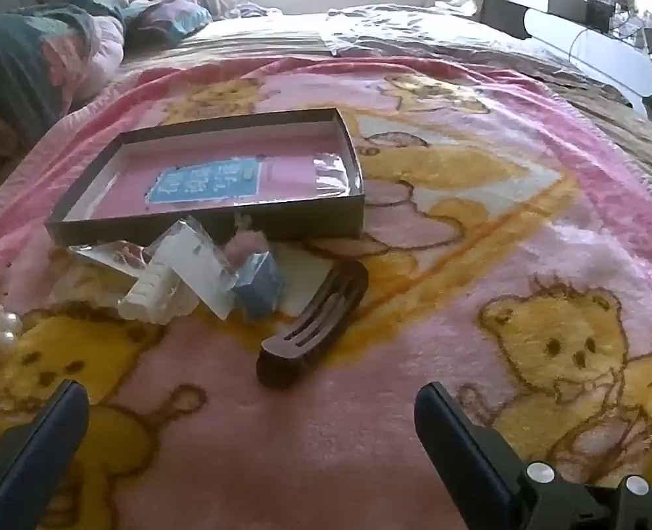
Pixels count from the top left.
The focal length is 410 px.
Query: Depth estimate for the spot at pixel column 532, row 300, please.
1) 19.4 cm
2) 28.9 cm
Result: 2) 28.9 cm
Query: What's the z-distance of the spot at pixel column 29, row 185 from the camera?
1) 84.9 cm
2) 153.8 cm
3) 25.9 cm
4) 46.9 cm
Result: 4) 46.9 cm
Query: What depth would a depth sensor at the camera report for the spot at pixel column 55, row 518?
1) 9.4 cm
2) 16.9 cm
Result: 2) 16.9 cm
